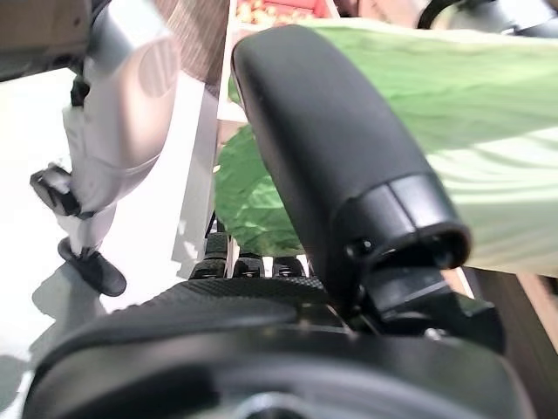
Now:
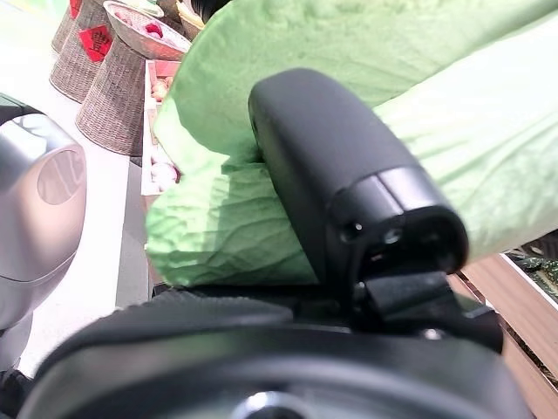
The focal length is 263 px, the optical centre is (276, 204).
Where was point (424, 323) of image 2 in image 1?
on the gripper
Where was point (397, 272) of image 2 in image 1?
on the gripper
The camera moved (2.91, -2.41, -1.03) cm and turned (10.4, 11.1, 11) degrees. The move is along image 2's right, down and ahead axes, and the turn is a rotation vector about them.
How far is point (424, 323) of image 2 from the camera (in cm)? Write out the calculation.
Match in image 1: it moves with the camera, so can't triangulate
Estimated depth ≈ 5.4 cm
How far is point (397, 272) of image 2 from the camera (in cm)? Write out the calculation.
Match in image 1: it moves with the camera, so can't triangulate
Estimated depth ≈ 5.9 cm
